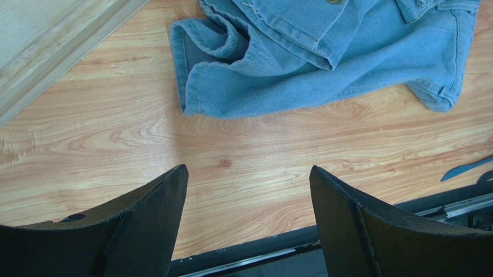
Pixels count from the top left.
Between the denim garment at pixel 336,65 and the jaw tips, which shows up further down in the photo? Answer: the jaw tips
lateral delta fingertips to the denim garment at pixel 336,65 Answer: 10.0 centimeters to the right
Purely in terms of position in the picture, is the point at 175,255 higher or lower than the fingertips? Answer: lower
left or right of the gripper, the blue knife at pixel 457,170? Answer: right
